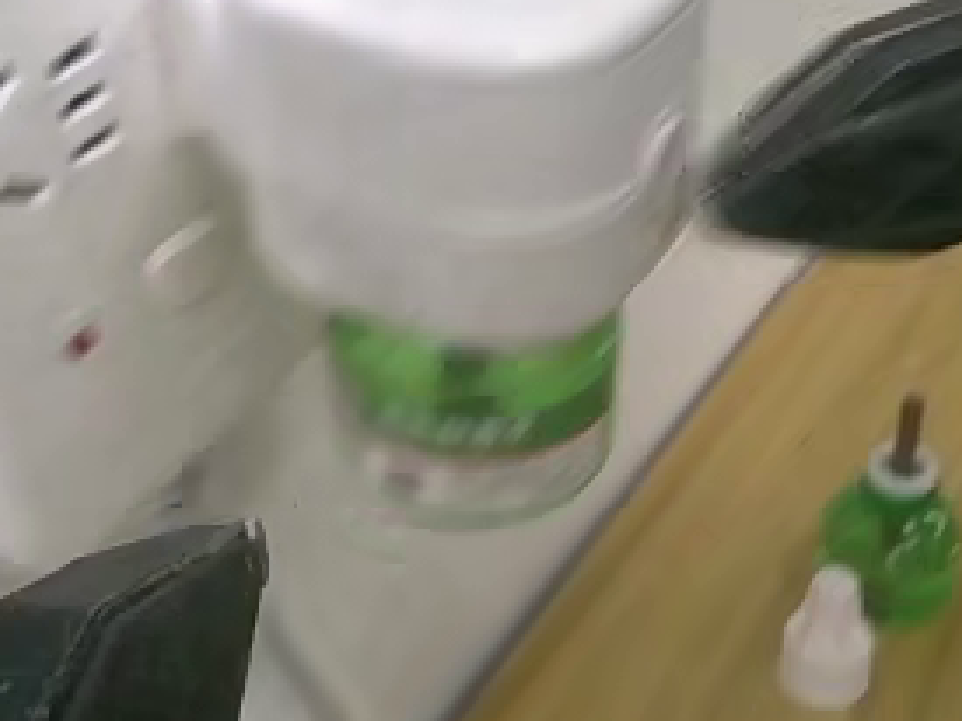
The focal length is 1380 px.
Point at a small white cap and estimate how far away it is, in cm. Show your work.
Position in the image: (827, 635)
Opposite edges: (785, 637), (872, 637)
Size in the image = 872 - 785 = 87 px
True size ≈ 2.4 cm
Depth = focal length * true size / size in the image = 1380 * 2.4 / 87 = 38.1 cm
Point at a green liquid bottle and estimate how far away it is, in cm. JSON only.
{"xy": [890, 530], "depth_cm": 39.4}
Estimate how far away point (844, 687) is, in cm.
38.1
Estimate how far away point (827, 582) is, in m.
0.37
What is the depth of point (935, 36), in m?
0.17
